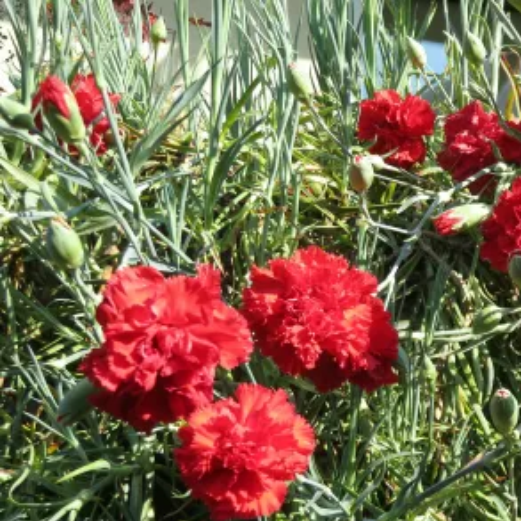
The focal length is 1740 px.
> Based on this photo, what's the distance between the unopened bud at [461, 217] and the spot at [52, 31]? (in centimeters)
about 23 centimeters
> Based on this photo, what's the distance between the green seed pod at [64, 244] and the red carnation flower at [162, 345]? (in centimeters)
about 6 centimeters
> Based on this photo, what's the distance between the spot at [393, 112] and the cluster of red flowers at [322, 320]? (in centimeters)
about 20 centimeters
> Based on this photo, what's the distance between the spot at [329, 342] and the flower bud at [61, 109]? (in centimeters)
about 14 centimeters
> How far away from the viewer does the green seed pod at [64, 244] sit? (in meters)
about 0.66 meters
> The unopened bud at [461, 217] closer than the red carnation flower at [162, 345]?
no
